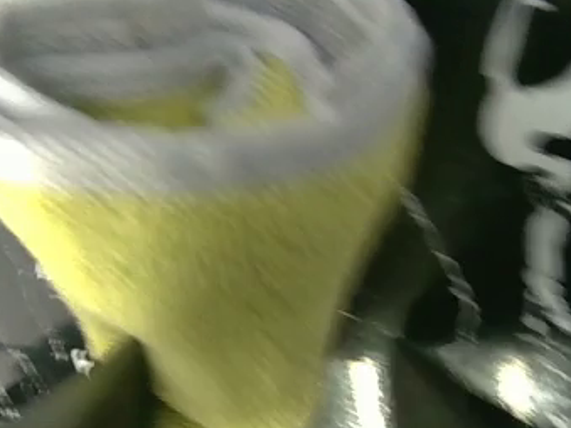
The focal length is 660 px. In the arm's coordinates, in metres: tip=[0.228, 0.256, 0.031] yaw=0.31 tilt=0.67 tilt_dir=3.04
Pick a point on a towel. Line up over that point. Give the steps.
Towel: pixel (170, 83)
Going straight down, the gripper lands at: (318, 306)
Offset right in the image ~ -0.014 m
Offset up in the image ~ 0.062 m
Image right, in the arm's axes = (cos(yaw), sin(yaw)) = (cos(0.31), sin(0.31)) = (0.952, 0.305)
Image up, in the arm's axes = (-sin(yaw), cos(yaw)) = (-0.305, 0.952)
Move = offset right * image right + offset up * image up = -0.014 * (0.952, 0.305) + 0.062 * (-0.305, 0.952) = (-0.032, 0.055) m
Goal = tip + move = (0.228, 0.256) + (-0.032, 0.055) = (0.196, 0.311) m
Distance to move = sqrt((-0.032)**2 + 0.055**2) = 0.064 m
Already lined up (within 0.02 m)? 0.064 >= 0.02, so no
